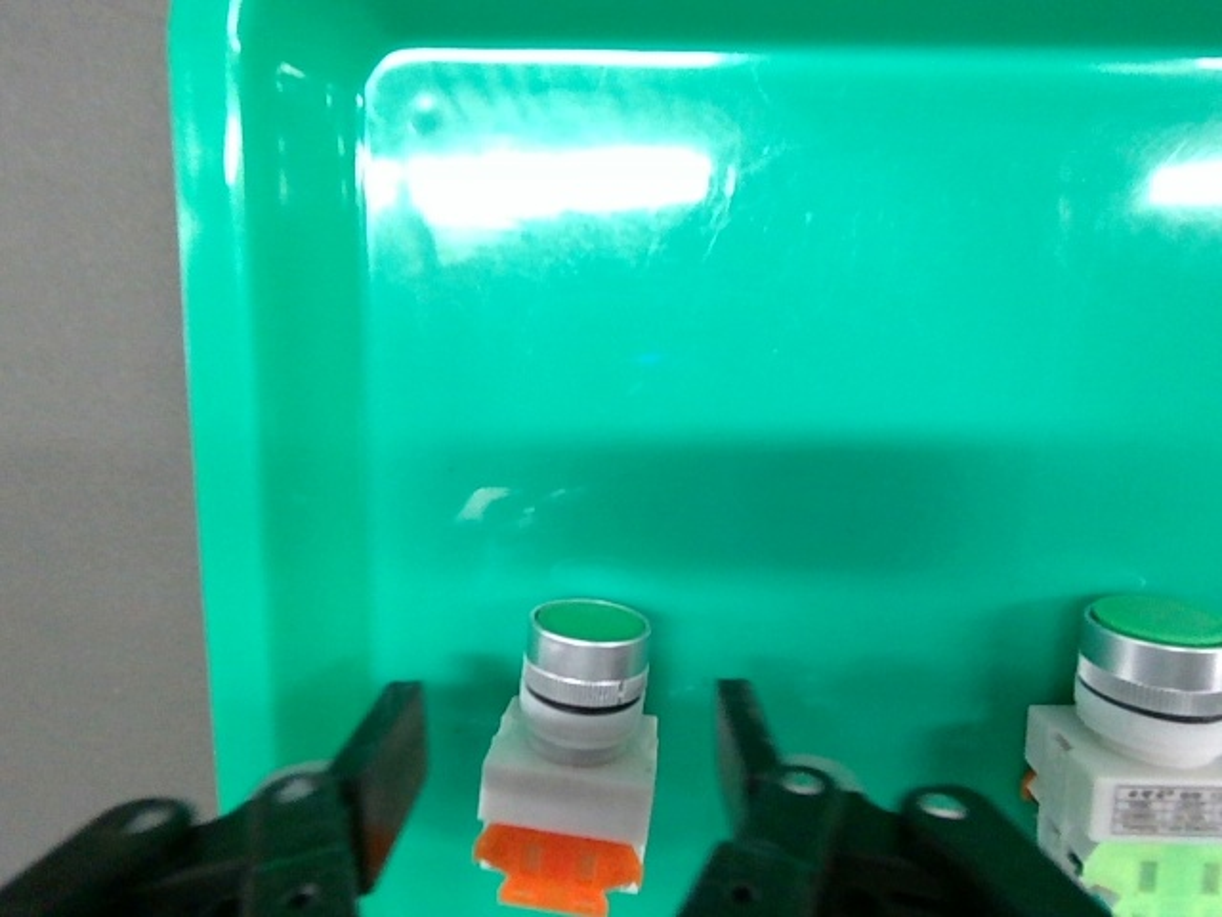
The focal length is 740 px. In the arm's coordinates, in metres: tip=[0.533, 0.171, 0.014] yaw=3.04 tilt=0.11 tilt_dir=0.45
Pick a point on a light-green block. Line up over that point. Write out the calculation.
Light-green block: at (1152, 879)
Spot straight below the gripper: (570, 746)
Offset right in the picture ~ 0.120 m
Offset up in the picture ~ -0.022 m
Picture right, in the arm's axes = (cos(yaw), sin(yaw)) = (cos(3.04), sin(3.04)) = (-0.995, 0.101)
Picture up, in the arm's axes = (-sin(yaw), cos(yaw)) = (-0.101, -0.995)
Move = offset right * picture right + offset up * picture up = 0.120 * (-0.995, 0.101) + (-0.022) * (-0.101, -0.995) = (-0.117, 0.034) m
Goal = tip + move = (0.533, 0.171) + (-0.117, 0.034) = (0.416, 0.205) m
Distance to move = sqrt((-0.117)**2 + 0.034**2) = 0.122 m
Lined up before the move (within 0.02 m)? 0.122 >= 0.02, so no
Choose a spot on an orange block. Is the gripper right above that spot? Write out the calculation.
Orange block: at (573, 738)
Spot straight below the gripper: (570, 746)
Offset right in the picture ~ 0.002 m
Offset up in the picture ~ 0.005 m
Picture right, in the arm's axes = (cos(yaw), sin(yaw)) = (cos(3.04), sin(3.04)) = (-0.995, 0.101)
Picture up, in the arm's axes = (-sin(yaw), cos(yaw)) = (-0.101, -0.995)
Move = offset right * picture right + offset up * picture up = 0.002 * (-0.995, 0.101) + 0.005 * (-0.101, -0.995) = (-0.002, -0.005) m
Goal = tip + move = (0.533, 0.171) + (-0.002, -0.005) = (0.531, 0.166) m
Distance to move = sqrt((-0.002)**2 + (-0.005)**2) = 0.005 m
Lined up (within 0.02 m)? 0.005 < 0.02, so yes
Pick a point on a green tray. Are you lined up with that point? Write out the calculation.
Green tray: at (287, 383)
Spot straight below the gripper: (570, 746)
Offset right in the picture ~ -0.060 m
Offset up in the picture ~ 0.081 m
Picture right, in the arm's axes = (cos(yaw), sin(yaw)) = (cos(3.04), sin(3.04)) = (-0.995, 0.101)
Picture up, in the arm's axes = (-sin(yaw), cos(yaw)) = (-0.101, -0.995)
Move = offset right * picture right + offset up * picture up = -0.060 * (-0.995, 0.101) + 0.081 * (-0.101, -0.995) = (0.052, -0.087) m
Goal = tip + move = (0.533, 0.171) + (0.052, -0.087) = (0.585, 0.084) m
Distance to move = sqrt(0.052**2 + (-0.087)**2) = 0.101 m
Lined up (within 0.02 m)? 0.101 >= 0.02, so no
